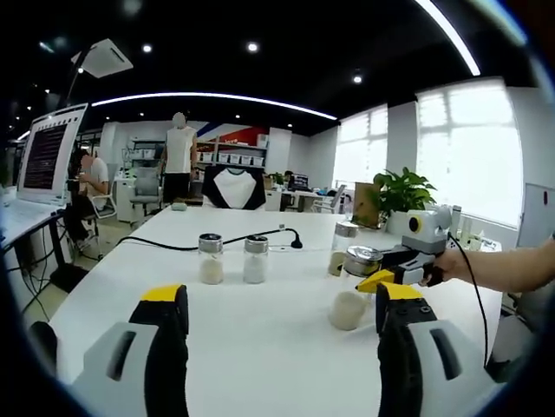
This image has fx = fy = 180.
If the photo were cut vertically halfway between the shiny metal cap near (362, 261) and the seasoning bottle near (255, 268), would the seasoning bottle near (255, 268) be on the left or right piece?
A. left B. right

A

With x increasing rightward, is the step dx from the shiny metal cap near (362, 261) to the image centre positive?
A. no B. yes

A

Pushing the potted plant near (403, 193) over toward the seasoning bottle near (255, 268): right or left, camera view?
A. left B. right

A

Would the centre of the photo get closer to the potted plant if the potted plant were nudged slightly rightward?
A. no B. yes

A

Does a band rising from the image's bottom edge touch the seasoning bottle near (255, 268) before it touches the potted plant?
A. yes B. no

A

